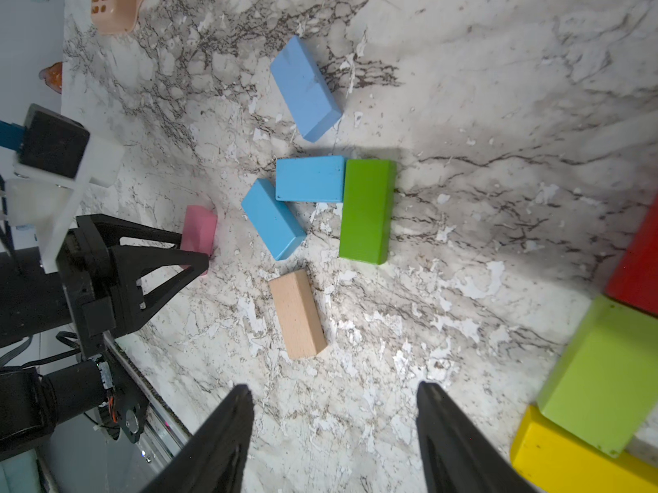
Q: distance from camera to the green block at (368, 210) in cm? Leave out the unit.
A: 17
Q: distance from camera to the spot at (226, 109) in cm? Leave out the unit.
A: 25
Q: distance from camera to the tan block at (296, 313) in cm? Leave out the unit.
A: 21
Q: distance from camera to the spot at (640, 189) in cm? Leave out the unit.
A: 12
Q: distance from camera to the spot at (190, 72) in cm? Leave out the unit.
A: 27
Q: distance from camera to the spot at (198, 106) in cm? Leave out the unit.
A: 27
